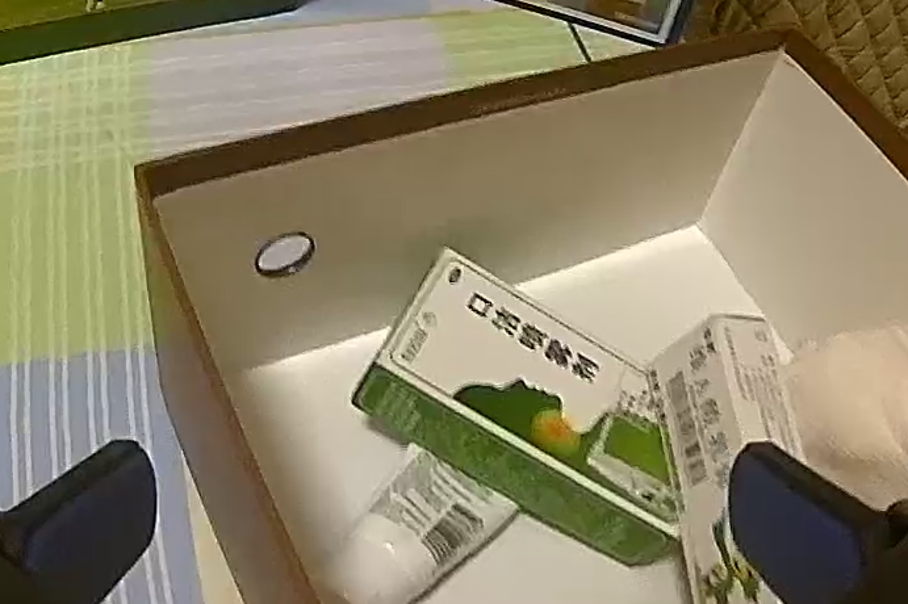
For someone behind the camera facing the same way, is the small white box at (722, 381) on their left-hand side?
Answer: no
If air were blown at the small white box at (722, 381) from the outside inward toward the photo's middle, which way would the small white box at (722, 381) be pushed, right or left?
Answer: left
